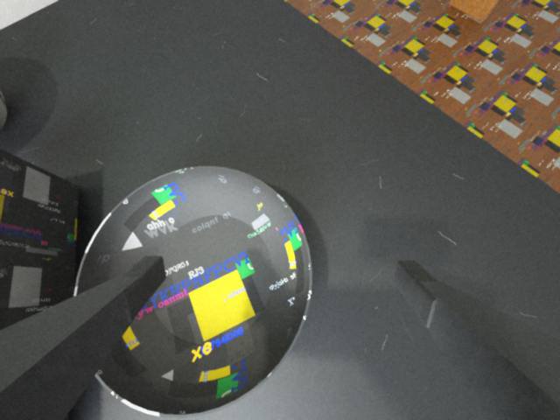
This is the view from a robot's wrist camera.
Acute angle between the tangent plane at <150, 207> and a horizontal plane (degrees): 56
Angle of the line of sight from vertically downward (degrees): 19
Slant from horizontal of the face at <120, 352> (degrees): 57
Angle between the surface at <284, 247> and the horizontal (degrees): 43
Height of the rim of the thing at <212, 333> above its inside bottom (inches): 1.4
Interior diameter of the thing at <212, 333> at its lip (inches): 5.9
